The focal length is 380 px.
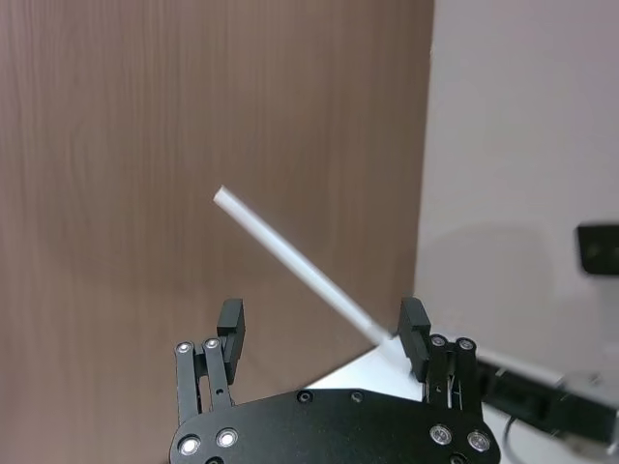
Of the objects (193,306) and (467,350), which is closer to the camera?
(467,350)

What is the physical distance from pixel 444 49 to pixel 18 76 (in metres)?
0.552

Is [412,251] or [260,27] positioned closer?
[260,27]

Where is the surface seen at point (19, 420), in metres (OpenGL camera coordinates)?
(-0.232, -0.150, -0.303)

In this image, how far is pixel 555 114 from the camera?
47.6 cm

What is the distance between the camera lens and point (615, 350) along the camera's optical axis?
45.6cm

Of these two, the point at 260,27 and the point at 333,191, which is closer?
the point at 260,27

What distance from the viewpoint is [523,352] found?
0.541 m

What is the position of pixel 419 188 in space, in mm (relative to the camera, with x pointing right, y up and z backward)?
(188, 78, -647)

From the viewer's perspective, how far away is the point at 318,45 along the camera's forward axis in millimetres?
440

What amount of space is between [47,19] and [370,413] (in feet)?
1.066

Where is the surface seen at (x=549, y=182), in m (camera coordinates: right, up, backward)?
(0.314, 0.067, -0.491)

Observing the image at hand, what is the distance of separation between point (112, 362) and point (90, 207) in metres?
0.144

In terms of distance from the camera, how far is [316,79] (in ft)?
1.465

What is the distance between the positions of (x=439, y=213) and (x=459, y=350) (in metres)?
0.514

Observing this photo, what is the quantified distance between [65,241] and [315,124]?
0.292 metres

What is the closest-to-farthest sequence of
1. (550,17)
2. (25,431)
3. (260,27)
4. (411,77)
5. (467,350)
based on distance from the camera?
(467,350)
(25,431)
(260,27)
(550,17)
(411,77)

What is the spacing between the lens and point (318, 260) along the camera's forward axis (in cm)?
50.8

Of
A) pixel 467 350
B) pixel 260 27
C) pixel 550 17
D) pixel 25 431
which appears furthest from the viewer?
pixel 550 17

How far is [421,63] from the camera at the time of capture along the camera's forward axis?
58.6 cm

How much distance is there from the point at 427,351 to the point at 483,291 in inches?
19.31

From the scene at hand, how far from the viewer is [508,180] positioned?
21.01 inches

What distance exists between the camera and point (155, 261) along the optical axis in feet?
1.159
